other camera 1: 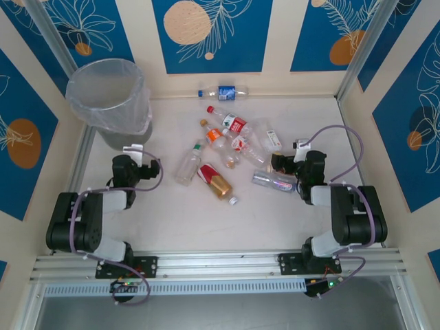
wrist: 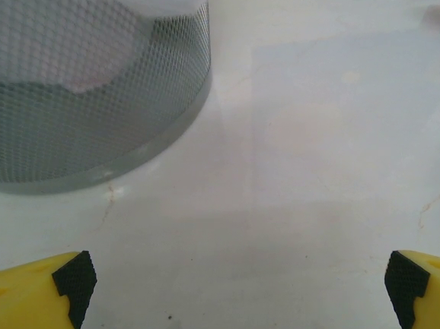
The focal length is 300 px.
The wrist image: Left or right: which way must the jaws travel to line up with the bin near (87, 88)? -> left
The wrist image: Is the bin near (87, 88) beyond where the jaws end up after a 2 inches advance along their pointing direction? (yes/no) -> yes
